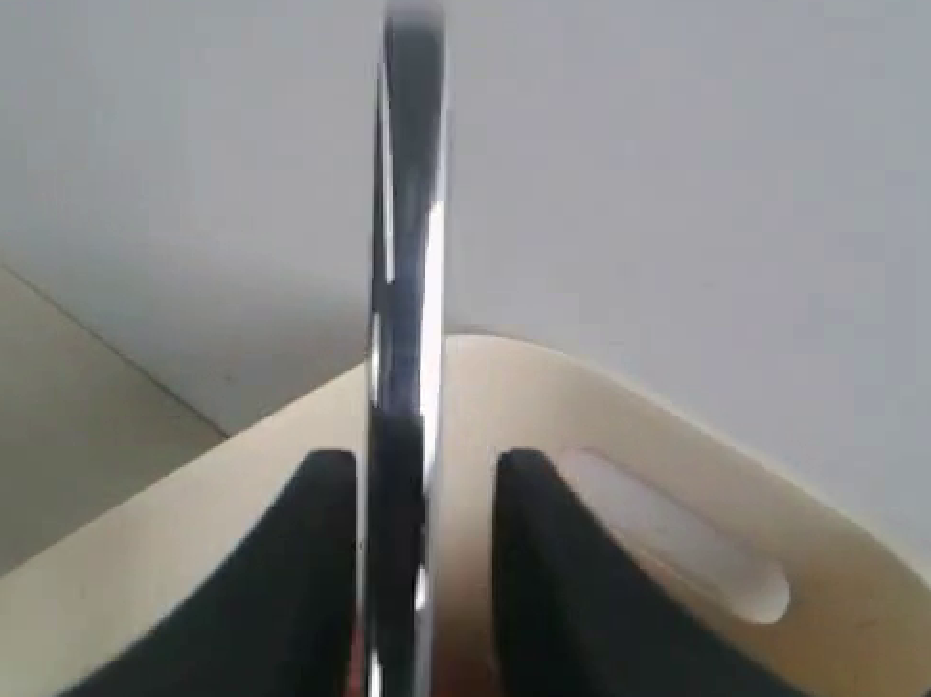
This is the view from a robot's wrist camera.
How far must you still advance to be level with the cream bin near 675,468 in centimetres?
Looks like 14.3cm.
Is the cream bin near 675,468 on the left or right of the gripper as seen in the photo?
It's right for the cream bin near 675,468.
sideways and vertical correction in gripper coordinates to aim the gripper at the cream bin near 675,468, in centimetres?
The gripper should go 7.9cm to the right and 8.8cm down.
